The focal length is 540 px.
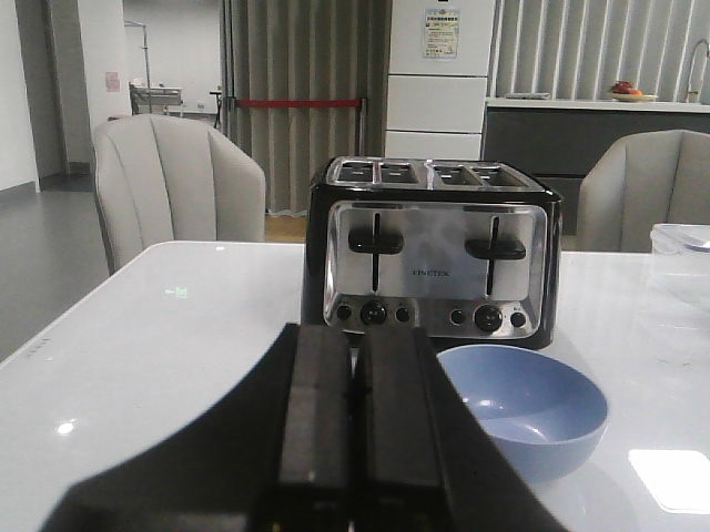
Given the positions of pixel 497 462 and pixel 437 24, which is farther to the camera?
pixel 437 24

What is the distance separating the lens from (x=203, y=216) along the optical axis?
1627mm

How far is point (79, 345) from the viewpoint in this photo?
1.866 feet

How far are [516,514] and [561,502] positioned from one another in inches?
14.25

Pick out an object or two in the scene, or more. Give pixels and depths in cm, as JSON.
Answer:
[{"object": "blue bowl", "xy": [531, 409], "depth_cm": 45.1}]

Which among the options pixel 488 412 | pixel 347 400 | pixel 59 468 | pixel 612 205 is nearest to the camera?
pixel 347 400

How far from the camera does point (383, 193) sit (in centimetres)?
52.0

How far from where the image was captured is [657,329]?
648mm

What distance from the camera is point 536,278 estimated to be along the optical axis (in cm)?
53.6

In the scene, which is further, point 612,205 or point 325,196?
point 612,205

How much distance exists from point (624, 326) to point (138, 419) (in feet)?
1.771

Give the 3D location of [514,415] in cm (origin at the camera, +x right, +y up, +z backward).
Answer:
(13.1, -14.4, -45.2)

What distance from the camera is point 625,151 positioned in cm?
165.4

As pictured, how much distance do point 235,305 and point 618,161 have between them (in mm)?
1384

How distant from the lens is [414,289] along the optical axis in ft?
1.791

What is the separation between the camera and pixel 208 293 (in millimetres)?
712

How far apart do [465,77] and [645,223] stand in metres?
1.828

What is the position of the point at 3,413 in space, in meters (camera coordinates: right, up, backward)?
(-0.289, -0.142, -0.450)
